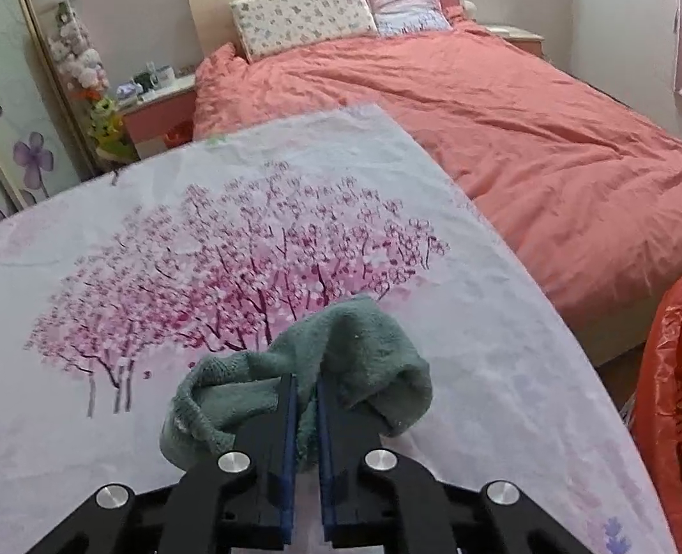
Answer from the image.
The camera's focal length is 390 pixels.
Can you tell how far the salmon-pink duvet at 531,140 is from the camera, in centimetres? approximately 82.4 centimetres
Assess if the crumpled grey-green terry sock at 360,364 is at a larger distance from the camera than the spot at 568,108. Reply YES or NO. NO
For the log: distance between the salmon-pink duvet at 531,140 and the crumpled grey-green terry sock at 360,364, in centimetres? approximately 91.2 centimetres
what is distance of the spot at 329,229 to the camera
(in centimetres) approximately 23.4 centimetres
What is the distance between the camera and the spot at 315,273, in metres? approximately 0.208 metres
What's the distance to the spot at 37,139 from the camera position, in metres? approximately 1.414 metres
